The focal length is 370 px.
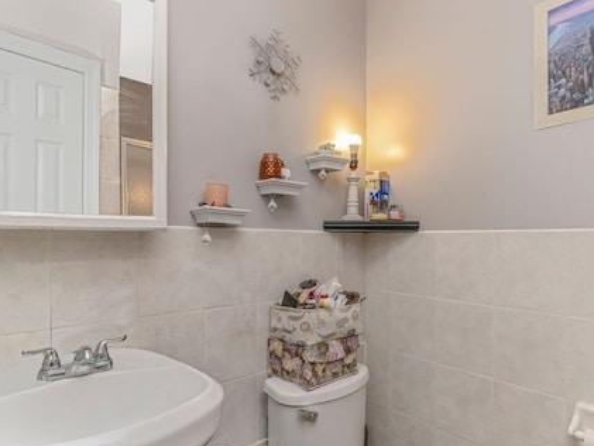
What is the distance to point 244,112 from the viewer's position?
54.4 inches

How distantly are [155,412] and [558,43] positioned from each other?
165cm

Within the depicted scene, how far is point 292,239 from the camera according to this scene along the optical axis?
1.49 m

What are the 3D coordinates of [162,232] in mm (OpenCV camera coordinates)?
(-424, 28, 1156)

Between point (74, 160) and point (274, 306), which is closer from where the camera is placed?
point (74, 160)

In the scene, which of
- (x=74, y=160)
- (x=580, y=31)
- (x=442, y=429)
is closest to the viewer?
(x=74, y=160)

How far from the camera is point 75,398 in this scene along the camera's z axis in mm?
899

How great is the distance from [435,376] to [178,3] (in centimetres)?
165

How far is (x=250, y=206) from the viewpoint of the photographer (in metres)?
1.38

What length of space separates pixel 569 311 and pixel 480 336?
0.30 m

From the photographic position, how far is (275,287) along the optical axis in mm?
1431

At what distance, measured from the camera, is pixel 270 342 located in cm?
139

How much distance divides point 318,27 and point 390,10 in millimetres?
370

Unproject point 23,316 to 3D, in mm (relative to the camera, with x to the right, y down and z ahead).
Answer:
(-690, 236, 918)

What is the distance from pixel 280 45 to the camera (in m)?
1.49

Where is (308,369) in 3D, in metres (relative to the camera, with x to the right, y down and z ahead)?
(0.04, 0.50, 1.28)

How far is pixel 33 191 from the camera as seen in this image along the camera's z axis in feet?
2.95

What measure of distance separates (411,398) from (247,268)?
0.88 meters

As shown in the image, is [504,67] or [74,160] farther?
[504,67]

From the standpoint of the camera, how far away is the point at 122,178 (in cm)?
104

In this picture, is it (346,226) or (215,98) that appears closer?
(215,98)

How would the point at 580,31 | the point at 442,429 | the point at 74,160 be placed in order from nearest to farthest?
1. the point at 74,160
2. the point at 580,31
3. the point at 442,429

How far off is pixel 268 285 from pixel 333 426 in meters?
0.54
